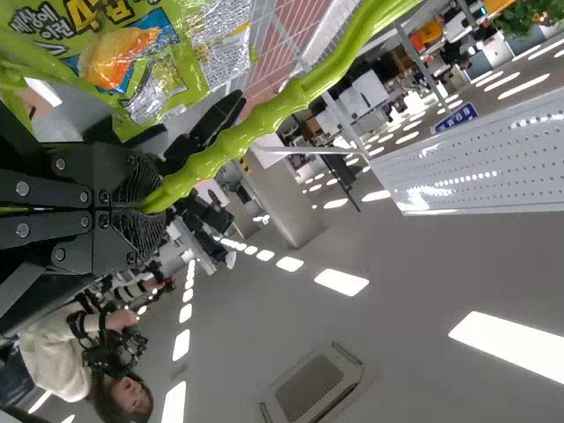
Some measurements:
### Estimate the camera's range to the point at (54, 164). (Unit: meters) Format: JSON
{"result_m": 0.127}

